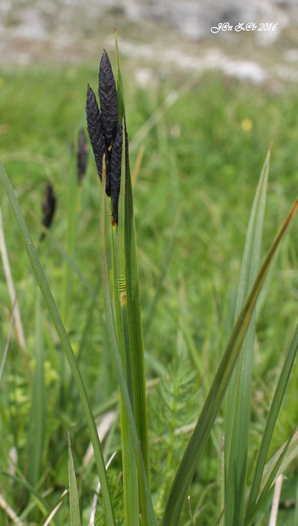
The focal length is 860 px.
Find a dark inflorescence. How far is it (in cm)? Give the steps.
Location: (107, 131)
Opposite edges: (103, 51), (116, 222)
Span in pixels = √((116 − 103)² + (222 − 51)²) = 171 px
True span ≈ 2.8 cm
Distance = focal length × true span ÷ span in pixels = 860 × 2.8 ÷ 171 = 14.1 cm
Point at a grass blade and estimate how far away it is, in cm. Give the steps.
Location: (37, 404)
Opposite edges: (35, 485), (39, 290)
Span in pixels = √((39 − 35)² + (485 − 290)²) = 195 px
True span ≈ 5.4 cm
Distance = focal length × true span ÷ span in pixels = 860 × 5.4 ÷ 195 = 23.8 cm
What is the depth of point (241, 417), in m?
0.17
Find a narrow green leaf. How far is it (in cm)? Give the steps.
Location: (131, 301)
Opposite edges: (115, 35), (141, 515)
Span in pixels = √((141 − 115)² + (515 − 35)²) = 481 px
True span ≈ 8.6 cm
Distance = focal length × true span ÷ span in pixels = 860 × 8.6 ÷ 481 = 15.4 cm
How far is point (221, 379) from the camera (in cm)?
14.9
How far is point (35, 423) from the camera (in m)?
0.24
